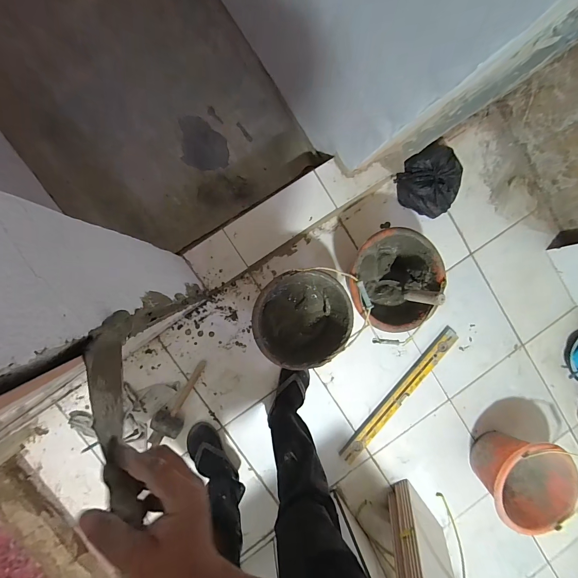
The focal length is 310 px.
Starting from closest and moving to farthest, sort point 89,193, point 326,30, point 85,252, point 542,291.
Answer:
point 85,252 → point 326,30 → point 89,193 → point 542,291

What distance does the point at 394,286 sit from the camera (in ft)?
3.22

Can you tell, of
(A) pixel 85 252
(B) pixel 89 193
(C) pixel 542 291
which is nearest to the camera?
(A) pixel 85 252

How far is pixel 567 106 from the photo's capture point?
0.93m

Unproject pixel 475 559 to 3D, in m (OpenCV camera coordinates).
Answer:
(0.774, 1.120, 1.288)

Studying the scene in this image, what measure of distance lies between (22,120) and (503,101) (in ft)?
5.29

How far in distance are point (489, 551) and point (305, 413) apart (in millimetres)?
1038

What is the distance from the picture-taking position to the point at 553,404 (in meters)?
1.22

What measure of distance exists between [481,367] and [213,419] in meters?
0.99

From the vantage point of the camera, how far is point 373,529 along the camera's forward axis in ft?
3.56

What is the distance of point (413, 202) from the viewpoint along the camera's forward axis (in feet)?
3.45

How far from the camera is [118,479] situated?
245 mm

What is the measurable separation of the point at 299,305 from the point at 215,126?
0.70m

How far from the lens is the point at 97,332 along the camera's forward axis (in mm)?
235

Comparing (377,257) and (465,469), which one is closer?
(377,257)

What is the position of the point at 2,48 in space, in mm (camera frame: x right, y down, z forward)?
(-905, -760, 980)

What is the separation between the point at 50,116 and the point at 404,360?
4.836 feet

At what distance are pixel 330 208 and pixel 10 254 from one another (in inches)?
36.19

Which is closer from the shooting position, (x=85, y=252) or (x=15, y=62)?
(x=85, y=252)

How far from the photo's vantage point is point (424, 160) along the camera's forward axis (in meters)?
1.01

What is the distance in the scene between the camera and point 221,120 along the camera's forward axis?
1106 mm

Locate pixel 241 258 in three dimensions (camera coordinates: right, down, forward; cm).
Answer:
(-15.2, -9.9, 100.2)
